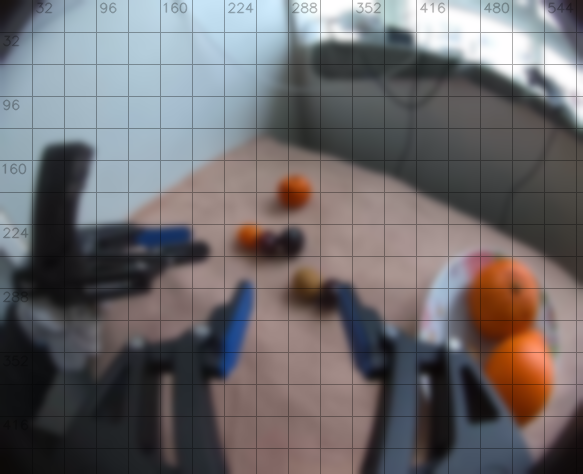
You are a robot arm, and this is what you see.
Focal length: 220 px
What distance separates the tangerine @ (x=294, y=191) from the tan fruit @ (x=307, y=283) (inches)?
4.7 inches
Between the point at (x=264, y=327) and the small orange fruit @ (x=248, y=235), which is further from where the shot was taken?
The small orange fruit @ (x=248, y=235)
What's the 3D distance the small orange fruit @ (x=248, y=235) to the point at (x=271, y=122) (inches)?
12.7 inches
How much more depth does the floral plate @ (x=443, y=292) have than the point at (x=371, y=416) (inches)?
1.4 inches
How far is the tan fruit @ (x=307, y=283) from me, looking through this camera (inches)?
7.2 inches
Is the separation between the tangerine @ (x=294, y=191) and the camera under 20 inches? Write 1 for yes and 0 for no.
1
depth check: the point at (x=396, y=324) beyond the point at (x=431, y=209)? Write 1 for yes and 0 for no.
0
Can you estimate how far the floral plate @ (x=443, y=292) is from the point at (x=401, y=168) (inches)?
12.6 inches
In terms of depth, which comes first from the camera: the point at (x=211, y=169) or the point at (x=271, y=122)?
The point at (x=211, y=169)
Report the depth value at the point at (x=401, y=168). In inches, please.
15.7 inches
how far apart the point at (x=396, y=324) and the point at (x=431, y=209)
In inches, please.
6.3 inches
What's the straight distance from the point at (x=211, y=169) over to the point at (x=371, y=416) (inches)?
15.9 inches
